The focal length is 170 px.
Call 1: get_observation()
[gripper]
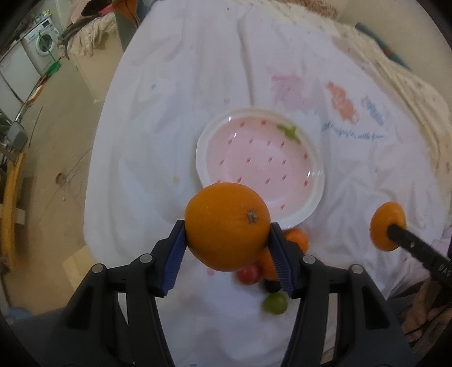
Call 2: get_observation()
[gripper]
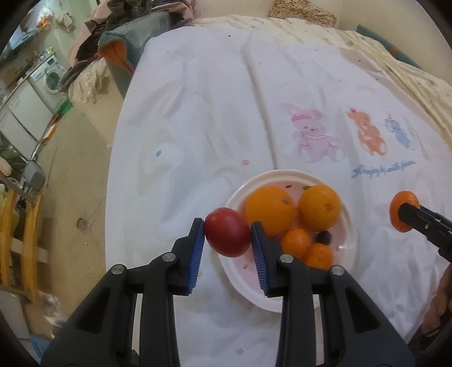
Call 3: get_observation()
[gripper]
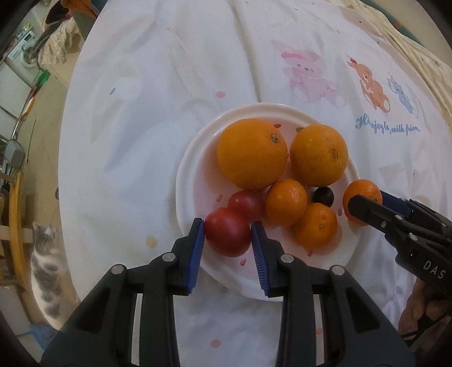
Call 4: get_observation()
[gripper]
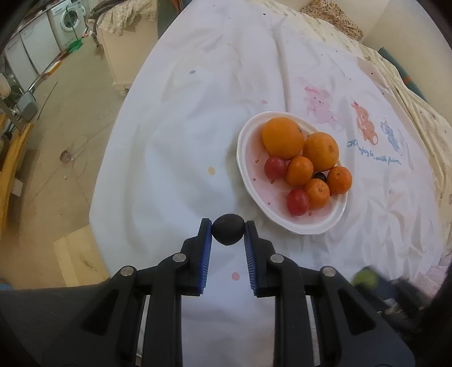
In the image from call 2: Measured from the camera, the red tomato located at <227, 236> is four inches away.
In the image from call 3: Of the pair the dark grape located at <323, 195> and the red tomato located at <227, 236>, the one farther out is the dark grape.
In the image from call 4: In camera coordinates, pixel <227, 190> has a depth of eight inches.
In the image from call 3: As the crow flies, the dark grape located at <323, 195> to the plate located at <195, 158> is five inches.
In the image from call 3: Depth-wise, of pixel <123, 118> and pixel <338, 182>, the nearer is pixel <123, 118>.
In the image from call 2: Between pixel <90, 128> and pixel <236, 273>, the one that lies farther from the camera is pixel <90, 128>.
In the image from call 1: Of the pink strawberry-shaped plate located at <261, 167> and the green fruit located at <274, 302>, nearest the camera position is the green fruit.
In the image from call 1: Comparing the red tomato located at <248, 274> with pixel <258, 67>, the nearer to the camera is the red tomato located at <248, 274>.
